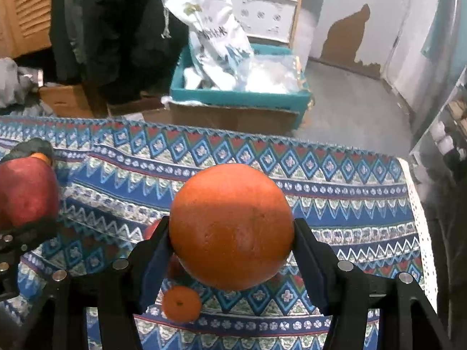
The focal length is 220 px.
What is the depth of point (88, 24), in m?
0.406
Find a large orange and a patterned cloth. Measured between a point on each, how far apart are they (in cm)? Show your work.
Large orange: pixel (231, 232), depth: about 8.9 cm
Patterned cloth: pixel (255, 342), depth: about 19.6 cm
Gap in the image plane: about 18.0 cm
Depth gap = 19.6 - 8.9 = 10.7 cm
Total distance = sqrt(gap in the image plane^2 + depth gap^2) = sqrt(18.0^2 + 10.7^2) = 20.9 cm
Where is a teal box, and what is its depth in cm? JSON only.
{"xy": [297, 101], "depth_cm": 52.3}
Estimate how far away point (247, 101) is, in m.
0.518
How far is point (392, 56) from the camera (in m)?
1.272
